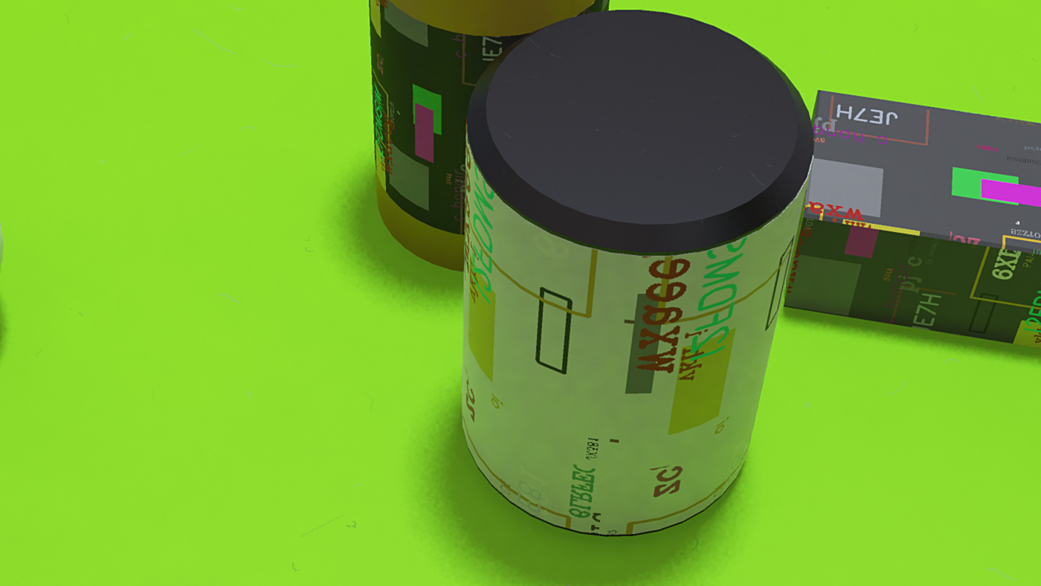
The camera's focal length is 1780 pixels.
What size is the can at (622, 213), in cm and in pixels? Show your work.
Real size ≈ 12.6 cm
Edge pixels: (553, 526), (667, 12)
Size in pixels = √((667 − 553)² + (526 − 12)²) = 526 px
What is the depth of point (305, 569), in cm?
42.7
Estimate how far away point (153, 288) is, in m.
0.48
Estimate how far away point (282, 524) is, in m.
0.43
